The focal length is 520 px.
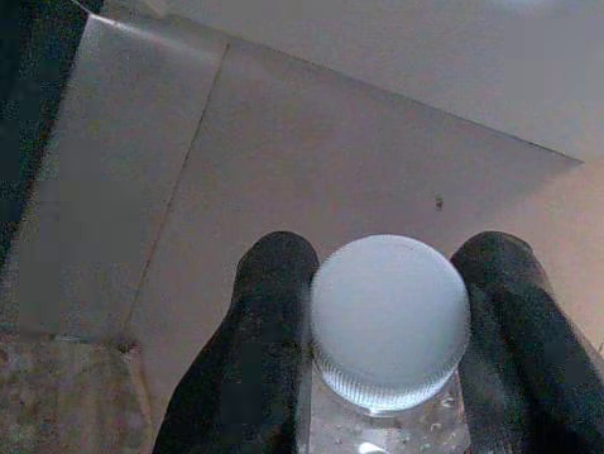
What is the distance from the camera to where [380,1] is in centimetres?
39.7

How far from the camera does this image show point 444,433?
0.323 feet

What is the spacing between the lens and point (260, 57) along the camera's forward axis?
68.8cm

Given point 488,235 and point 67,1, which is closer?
point 488,235

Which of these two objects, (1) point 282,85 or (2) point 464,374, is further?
(1) point 282,85

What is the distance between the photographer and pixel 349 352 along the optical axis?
0.262 feet

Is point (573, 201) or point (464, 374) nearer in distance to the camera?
point (464, 374)

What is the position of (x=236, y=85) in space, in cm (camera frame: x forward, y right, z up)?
(69.3, -8.4, 18.6)

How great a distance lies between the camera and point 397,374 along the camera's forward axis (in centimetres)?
7.7

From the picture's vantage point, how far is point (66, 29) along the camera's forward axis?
701mm

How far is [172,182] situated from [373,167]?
27.0 centimetres

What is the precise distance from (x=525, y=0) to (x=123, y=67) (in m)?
0.56

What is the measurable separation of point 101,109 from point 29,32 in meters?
0.12

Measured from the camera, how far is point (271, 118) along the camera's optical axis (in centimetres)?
68.5

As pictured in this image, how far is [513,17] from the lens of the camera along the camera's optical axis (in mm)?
330

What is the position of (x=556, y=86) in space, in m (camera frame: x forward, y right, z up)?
(0.422, 0.216, 0.120)

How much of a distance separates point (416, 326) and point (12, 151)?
74.6 centimetres

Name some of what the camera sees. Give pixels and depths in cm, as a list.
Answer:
- slippery bottle [391,355]: 7.9 cm
